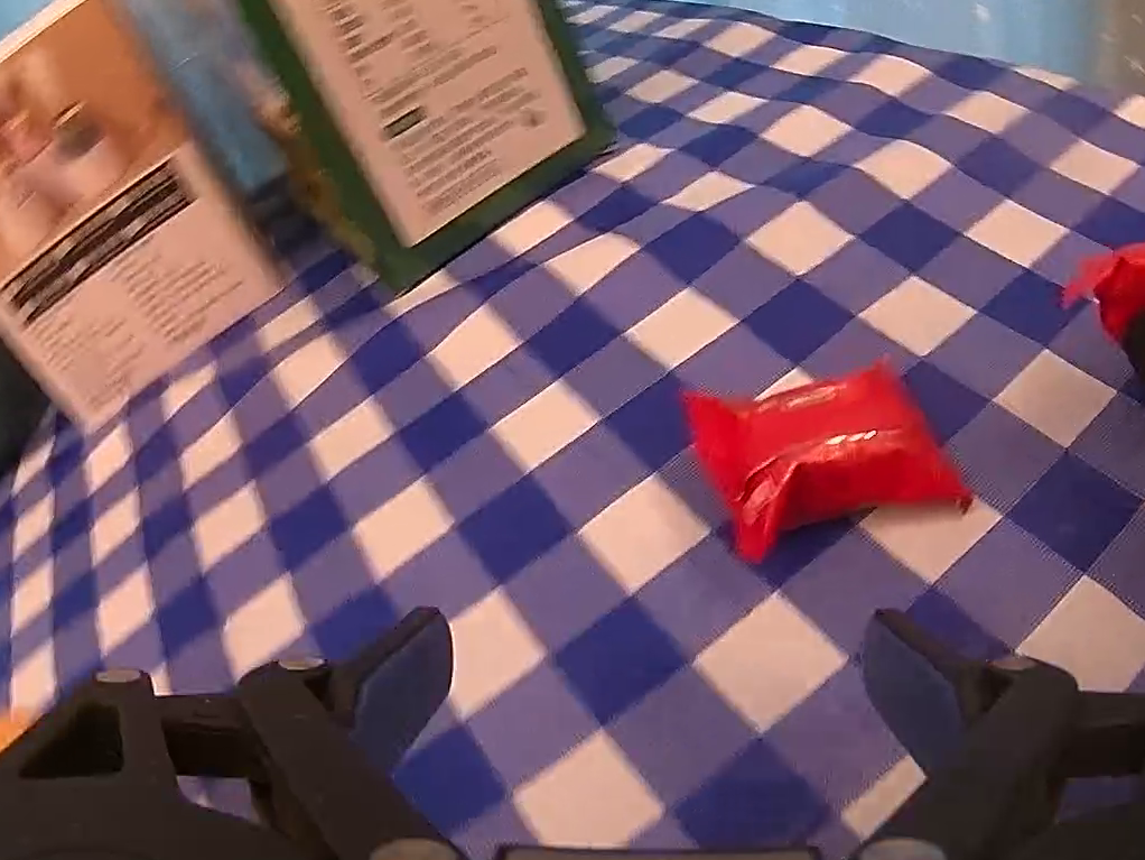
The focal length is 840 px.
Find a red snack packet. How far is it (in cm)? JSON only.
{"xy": [827, 450], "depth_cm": 19.8}
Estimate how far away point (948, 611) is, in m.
0.188
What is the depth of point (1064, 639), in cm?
17.4
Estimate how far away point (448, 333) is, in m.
0.307
